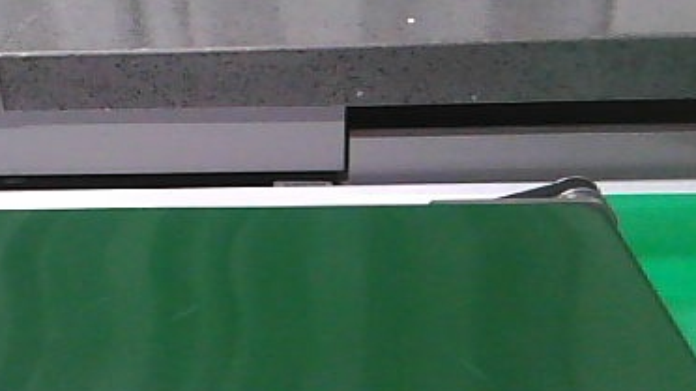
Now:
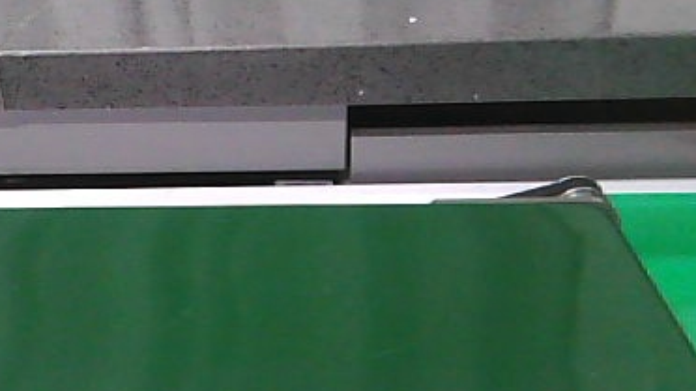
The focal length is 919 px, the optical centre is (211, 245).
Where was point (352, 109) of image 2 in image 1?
[351, 110]
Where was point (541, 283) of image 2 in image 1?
[540, 283]
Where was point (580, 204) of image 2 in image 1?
[578, 205]
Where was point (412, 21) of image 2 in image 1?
[410, 22]
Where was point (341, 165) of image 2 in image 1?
[340, 166]
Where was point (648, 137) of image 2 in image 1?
[646, 138]
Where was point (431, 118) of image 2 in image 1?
[430, 119]
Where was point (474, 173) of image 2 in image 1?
[473, 173]
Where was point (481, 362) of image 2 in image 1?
[480, 362]
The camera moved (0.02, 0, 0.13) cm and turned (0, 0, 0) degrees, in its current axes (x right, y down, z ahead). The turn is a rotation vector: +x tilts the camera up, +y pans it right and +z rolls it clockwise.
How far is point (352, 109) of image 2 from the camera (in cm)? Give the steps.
Same point in image 1: (351, 110)
Lens distortion: small
Without the rotation = (351, 110) rotated by (0, 0, 0) degrees = (351, 110)
Parallax in x = 351 − 352 = -1 px, too small to triangulate
Depth by eye ≈ 58.8 cm
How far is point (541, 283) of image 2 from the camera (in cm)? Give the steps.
Same point in image 1: (540, 283)
Lens distortion: small
Without the rotation = (540, 283) rotated by (0, 0, 0) degrees = (540, 283)
Parallax in x = 540 − 541 = -1 px, too small to triangulate
Depth by eye ≈ 35.1 cm
